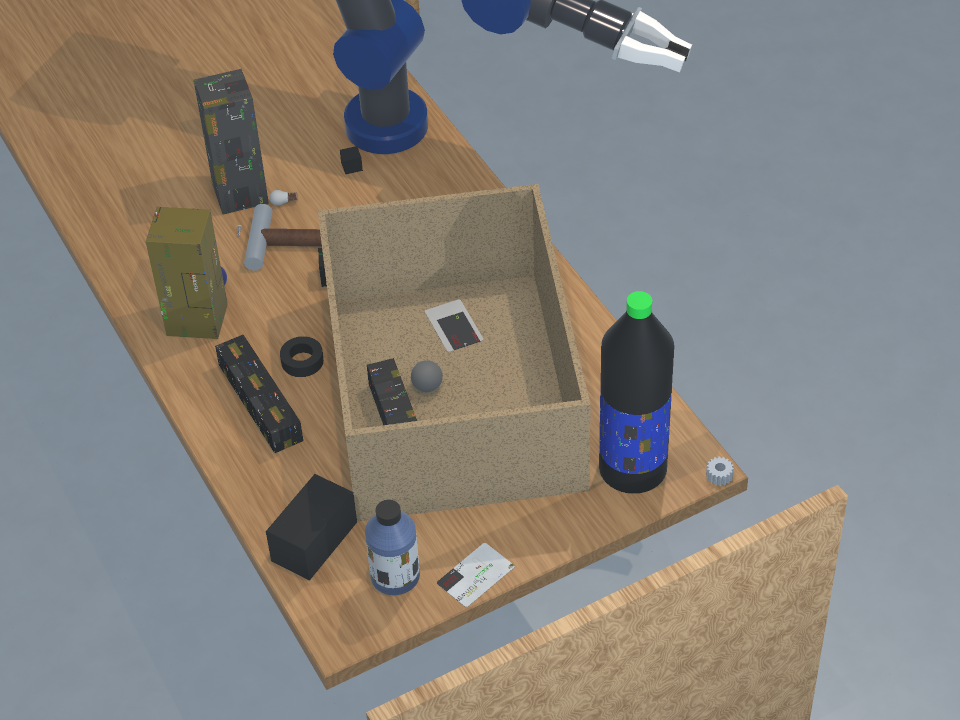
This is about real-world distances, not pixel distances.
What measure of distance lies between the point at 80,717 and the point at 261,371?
800mm

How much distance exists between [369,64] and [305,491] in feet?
2.334

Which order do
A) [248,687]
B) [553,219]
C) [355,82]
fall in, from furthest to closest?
1. [553,219]
2. [248,687]
3. [355,82]

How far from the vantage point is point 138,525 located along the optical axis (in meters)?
3.354

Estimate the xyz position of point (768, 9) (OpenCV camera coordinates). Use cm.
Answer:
(62.0, -75.4, 423.6)

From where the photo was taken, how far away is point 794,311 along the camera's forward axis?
3638mm

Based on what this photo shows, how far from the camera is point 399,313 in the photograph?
2743mm

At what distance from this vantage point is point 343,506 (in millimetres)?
2448

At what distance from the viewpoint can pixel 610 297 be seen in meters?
3.677

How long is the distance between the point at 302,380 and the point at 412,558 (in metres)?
0.384

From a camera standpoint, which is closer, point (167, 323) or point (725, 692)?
point (725, 692)

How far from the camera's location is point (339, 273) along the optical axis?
272.6cm

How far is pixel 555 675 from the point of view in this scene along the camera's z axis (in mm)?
2257

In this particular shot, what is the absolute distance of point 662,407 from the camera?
7.918 feet

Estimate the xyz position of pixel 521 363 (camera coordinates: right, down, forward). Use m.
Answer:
(0.056, 0.005, 2.672)

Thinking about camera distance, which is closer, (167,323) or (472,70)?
(167,323)

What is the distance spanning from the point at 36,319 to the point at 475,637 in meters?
1.101
